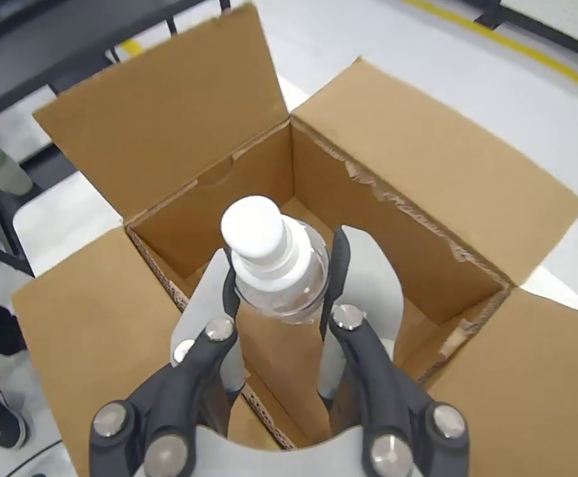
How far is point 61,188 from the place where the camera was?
1.803 ft

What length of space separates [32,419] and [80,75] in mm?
1457

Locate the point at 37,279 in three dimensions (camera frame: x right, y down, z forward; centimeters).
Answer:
(-23.8, 4.0, 28.3)

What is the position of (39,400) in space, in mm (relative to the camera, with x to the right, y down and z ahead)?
(-771, 503, 906)

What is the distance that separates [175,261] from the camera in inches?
15.78

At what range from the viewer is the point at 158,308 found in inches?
10.33

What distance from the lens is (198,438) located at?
0.204 ft

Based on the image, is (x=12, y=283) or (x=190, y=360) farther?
(x=12, y=283)

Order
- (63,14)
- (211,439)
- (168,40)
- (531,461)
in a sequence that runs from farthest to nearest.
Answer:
(63,14)
(168,40)
(531,461)
(211,439)

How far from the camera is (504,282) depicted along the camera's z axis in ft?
0.857

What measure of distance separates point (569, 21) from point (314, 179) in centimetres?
224.0

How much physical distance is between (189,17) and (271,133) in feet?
7.001

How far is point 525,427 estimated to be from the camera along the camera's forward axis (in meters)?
0.191

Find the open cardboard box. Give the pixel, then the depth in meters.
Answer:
(402,220), 0.318 meters

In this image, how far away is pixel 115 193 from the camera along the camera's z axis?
29.3cm

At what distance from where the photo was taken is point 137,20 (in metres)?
0.593

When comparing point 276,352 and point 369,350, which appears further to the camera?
point 276,352

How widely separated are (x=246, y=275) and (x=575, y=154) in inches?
74.97
